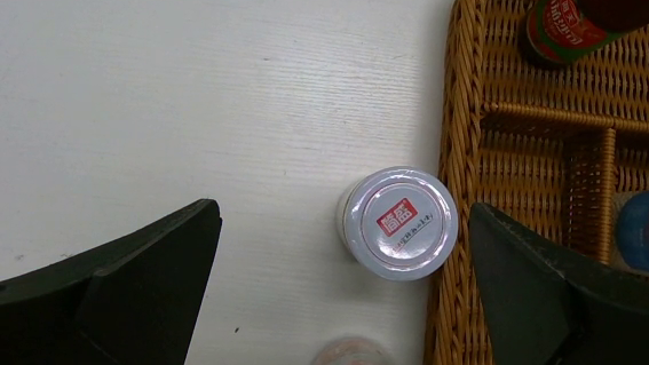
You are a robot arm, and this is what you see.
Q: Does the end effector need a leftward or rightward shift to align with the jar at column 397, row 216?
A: right
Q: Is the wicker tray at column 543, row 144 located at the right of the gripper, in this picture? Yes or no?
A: yes
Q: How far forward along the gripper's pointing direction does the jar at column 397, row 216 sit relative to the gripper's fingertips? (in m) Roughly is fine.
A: 0.05
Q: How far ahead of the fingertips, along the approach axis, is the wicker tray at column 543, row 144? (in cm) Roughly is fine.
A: 15
